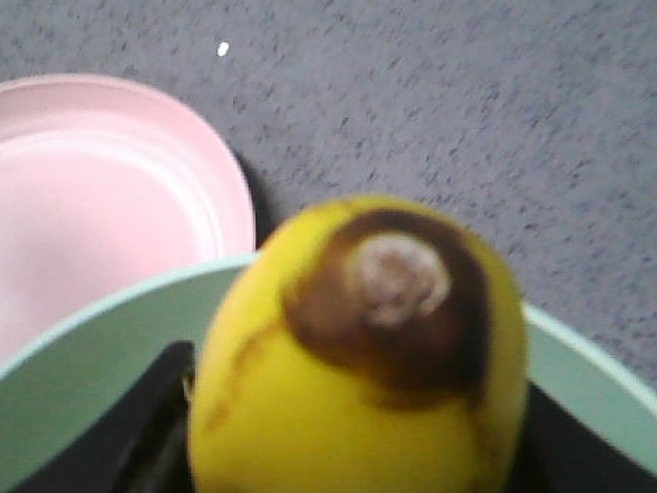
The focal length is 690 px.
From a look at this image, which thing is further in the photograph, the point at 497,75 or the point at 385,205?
the point at 497,75

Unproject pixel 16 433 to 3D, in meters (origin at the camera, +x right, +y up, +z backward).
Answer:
(-0.078, -0.046, -0.176)

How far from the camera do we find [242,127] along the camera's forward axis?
1.059 ft

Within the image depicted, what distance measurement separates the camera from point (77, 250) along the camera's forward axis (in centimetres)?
29.3

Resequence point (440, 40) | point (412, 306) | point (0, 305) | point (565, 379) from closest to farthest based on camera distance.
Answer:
point (412, 306) → point (565, 379) → point (0, 305) → point (440, 40)

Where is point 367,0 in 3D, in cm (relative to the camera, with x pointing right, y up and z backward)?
(2.0, 13.0, -35.9)

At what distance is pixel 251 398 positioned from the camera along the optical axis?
0.241 feet

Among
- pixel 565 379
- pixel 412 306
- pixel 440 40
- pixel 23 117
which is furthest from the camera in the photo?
pixel 440 40

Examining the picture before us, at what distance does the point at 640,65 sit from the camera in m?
0.323

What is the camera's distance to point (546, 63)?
328mm

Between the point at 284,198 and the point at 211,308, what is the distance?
121 mm

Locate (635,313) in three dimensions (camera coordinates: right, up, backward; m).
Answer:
(0.114, -0.025, -0.264)

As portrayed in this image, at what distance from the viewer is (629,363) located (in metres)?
0.256

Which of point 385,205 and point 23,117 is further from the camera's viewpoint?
point 23,117

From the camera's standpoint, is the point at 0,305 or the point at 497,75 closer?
the point at 0,305

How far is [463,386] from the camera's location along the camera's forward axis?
70 millimetres

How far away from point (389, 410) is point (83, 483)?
1.26 inches

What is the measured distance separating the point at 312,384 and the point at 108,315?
118 mm

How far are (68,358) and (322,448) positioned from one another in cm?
12.4

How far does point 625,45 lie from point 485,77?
0.226 feet

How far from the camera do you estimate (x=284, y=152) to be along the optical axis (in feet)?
1.027

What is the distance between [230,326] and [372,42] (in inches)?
11.37

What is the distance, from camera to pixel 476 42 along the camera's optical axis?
0.338m
